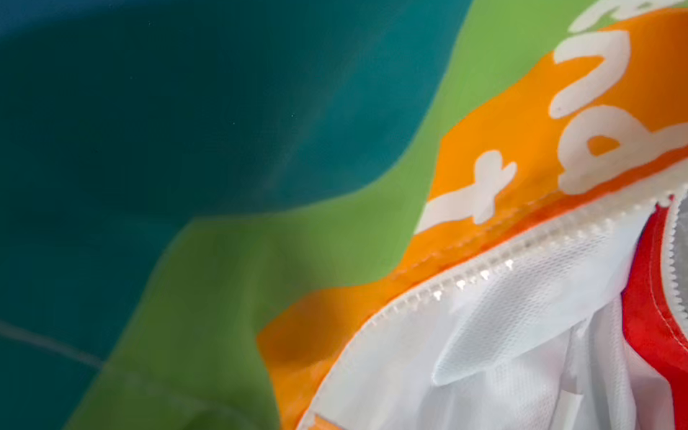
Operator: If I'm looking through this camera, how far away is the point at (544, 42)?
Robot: 10.2 cm
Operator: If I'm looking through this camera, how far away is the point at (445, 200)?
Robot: 12.4 cm
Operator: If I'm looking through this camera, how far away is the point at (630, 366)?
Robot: 28.0 cm
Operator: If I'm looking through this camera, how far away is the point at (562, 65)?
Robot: 11.1 cm
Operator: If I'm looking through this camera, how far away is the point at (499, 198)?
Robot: 13.4 cm
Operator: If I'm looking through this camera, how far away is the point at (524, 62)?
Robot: 10.3 cm
